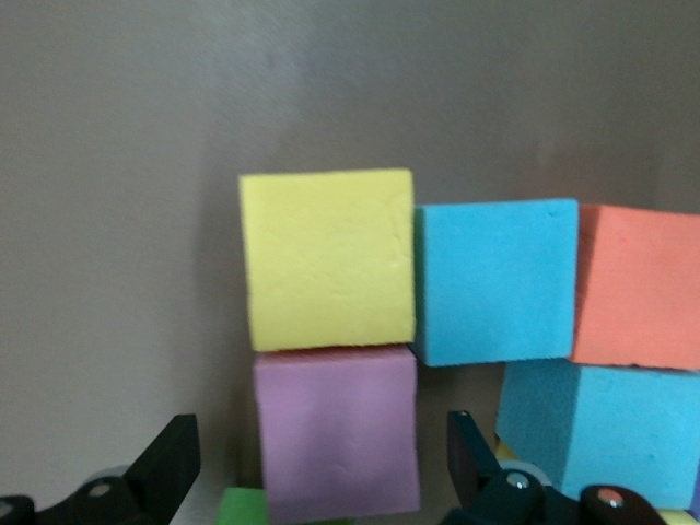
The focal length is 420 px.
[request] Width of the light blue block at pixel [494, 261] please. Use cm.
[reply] 6.0 cm
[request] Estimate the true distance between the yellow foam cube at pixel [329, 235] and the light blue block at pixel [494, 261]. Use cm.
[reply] 6.0 cm
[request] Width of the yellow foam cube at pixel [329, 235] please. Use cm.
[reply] 5.7 cm
